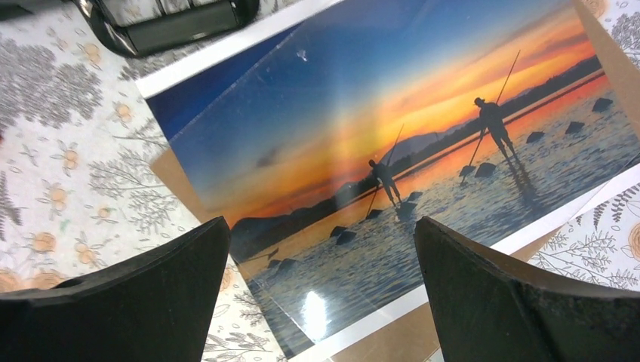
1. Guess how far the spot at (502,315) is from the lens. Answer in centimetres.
7.7 cm.
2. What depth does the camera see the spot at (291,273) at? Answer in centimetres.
29.6 cm.
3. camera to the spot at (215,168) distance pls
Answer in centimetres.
29.0 cm.
